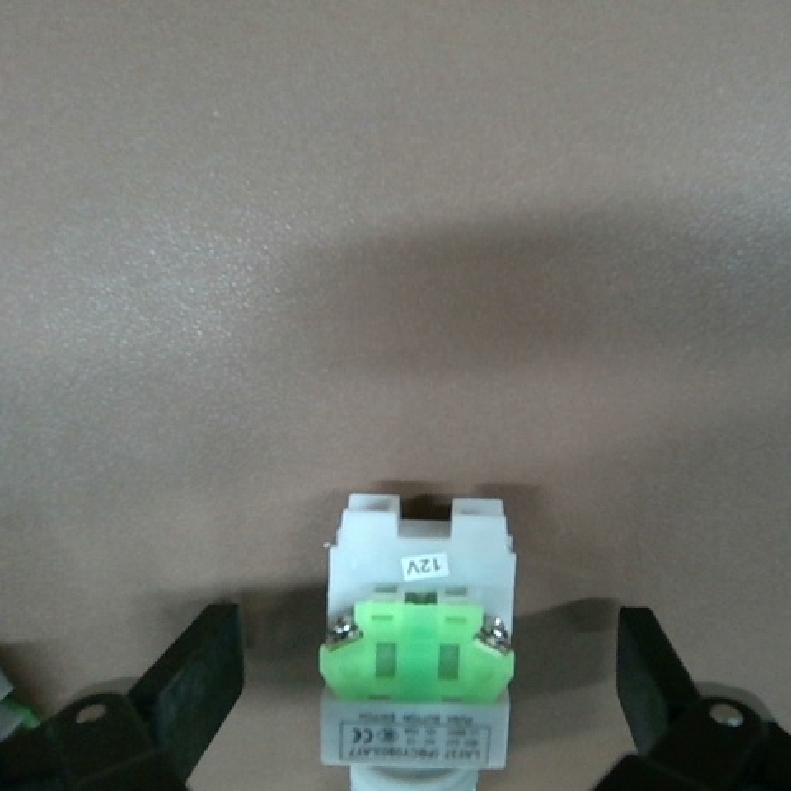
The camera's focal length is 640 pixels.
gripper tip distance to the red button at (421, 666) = 1.7 inches
